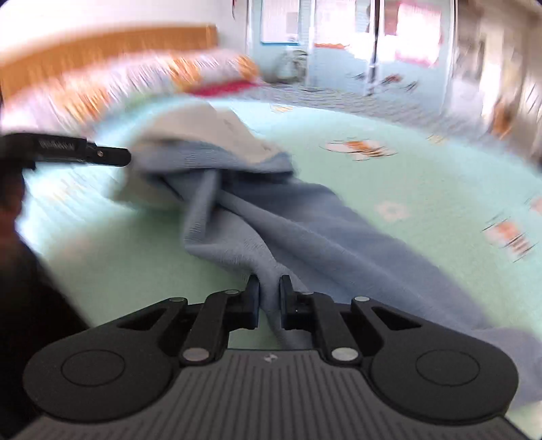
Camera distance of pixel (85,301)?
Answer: Roughly 0.20 meters
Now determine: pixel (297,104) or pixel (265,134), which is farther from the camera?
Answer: Pixel (297,104)
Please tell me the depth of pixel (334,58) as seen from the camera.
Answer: Roughly 2.01 meters
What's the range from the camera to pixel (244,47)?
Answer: Roughly 2.21 meters
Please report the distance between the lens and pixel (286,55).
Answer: Roughly 2.17 meters
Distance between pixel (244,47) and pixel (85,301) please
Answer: Roughly 2.79 meters
